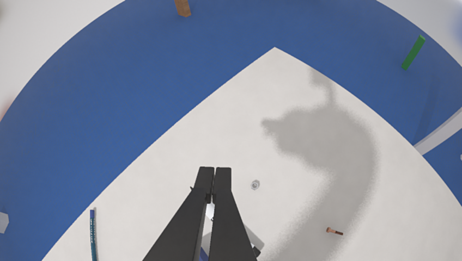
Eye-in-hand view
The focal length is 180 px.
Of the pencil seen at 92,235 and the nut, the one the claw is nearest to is the nut.
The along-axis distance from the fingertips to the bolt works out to 0.02 metres.
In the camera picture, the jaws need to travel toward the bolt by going down.
